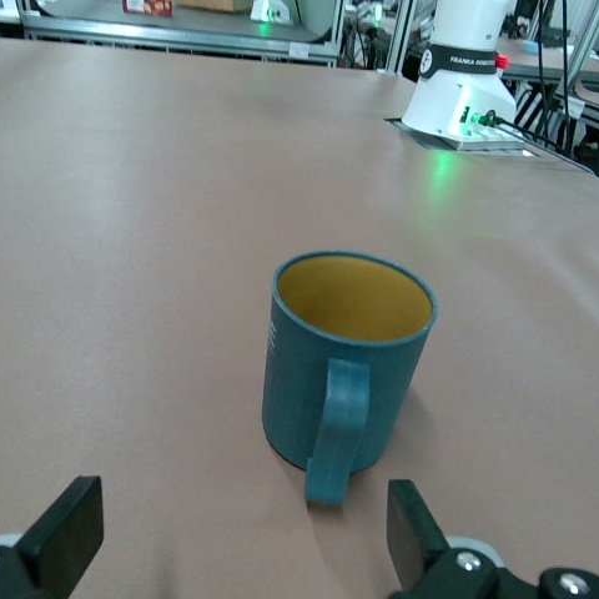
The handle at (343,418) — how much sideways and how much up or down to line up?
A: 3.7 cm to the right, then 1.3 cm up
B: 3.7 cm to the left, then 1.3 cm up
A

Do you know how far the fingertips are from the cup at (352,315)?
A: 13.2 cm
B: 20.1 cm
A

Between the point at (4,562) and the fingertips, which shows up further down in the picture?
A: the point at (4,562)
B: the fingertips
A

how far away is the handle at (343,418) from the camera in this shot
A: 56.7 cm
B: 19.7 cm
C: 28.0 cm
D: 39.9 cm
B

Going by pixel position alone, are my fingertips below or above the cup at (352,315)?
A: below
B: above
A

